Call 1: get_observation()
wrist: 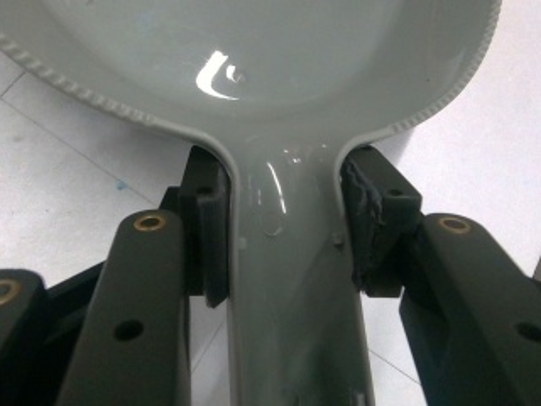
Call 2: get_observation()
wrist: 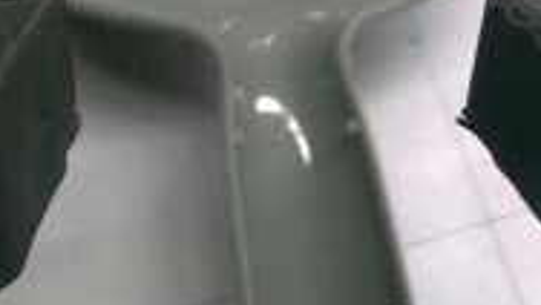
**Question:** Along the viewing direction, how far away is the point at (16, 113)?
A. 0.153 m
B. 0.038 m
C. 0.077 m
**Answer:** C.

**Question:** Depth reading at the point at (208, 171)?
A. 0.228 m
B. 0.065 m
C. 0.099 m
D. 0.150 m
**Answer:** D.

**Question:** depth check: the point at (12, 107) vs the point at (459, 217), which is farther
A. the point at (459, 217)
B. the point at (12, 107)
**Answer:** A.

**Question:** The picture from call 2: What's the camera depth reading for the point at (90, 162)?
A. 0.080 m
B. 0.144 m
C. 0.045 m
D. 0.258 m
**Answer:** B.

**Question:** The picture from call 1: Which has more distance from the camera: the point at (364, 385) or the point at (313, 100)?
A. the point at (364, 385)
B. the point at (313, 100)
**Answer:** B.

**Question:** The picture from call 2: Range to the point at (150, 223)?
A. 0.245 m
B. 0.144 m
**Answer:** B.

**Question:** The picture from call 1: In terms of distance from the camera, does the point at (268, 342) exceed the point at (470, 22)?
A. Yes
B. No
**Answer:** B.

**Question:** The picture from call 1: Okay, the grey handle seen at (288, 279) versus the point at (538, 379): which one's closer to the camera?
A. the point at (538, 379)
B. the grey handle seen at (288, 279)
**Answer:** A.

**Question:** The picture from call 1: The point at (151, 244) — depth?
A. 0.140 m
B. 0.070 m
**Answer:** B.

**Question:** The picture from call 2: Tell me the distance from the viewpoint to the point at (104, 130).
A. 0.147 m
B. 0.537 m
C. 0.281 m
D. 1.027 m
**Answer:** A.

